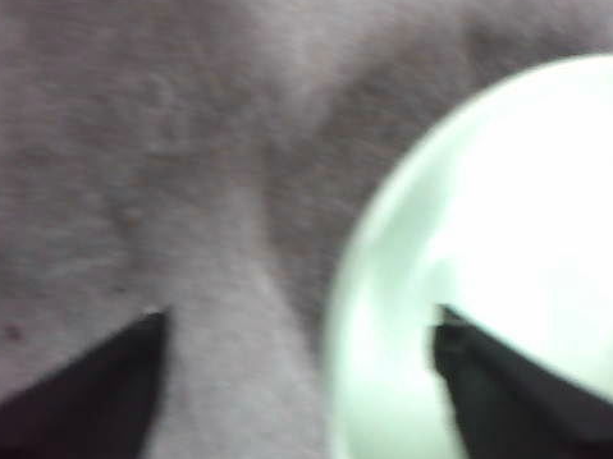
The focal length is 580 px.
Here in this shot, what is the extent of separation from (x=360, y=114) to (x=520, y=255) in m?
0.063

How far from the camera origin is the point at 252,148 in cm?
16.8

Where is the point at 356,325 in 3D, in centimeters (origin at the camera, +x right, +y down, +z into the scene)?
(1.2, 2.2, 13.7)

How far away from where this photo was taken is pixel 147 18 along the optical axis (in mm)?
162

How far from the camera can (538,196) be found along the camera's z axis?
166 millimetres

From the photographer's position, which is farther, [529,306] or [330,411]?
[529,306]

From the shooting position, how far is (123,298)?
162mm

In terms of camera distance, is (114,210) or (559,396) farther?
(114,210)

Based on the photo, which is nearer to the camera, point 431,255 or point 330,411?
point 330,411

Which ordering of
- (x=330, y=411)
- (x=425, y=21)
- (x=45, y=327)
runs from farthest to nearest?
(x=425, y=21) > (x=45, y=327) > (x=330, y=411)

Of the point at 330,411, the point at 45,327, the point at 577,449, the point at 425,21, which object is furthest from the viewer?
the point at 425,21

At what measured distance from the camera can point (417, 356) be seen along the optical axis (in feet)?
0.541

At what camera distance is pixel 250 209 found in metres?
0.168

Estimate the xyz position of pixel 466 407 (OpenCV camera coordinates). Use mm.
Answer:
(31, 34, 113)

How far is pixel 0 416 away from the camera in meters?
0.085

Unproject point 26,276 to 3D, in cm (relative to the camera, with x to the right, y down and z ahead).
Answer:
(-7.5, 1.3, 15.7)

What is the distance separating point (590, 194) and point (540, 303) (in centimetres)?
3.5

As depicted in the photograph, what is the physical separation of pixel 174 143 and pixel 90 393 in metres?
0.087

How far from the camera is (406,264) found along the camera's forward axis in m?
0.160

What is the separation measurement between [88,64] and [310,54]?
0.206 ft

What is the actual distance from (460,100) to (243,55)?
6.8 cm

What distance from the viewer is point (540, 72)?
0.124 meters

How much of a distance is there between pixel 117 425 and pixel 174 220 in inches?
2.80
